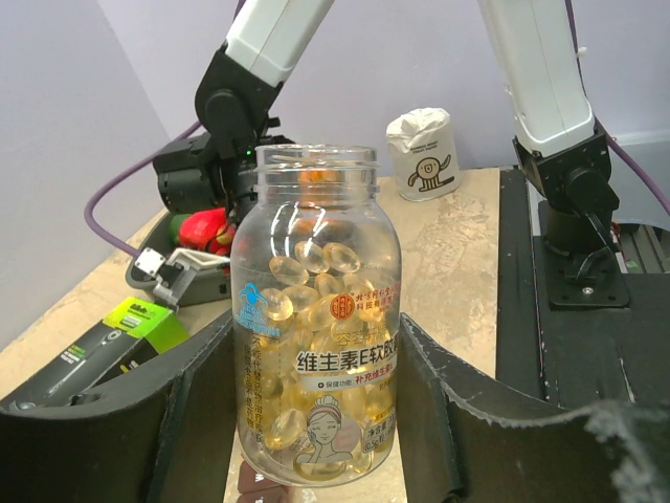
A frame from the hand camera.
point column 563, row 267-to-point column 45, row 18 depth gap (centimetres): 23.3
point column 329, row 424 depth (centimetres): 11.0
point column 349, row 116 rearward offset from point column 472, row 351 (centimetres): 36.0
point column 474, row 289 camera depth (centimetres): 46.7
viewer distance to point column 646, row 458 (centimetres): 3.4
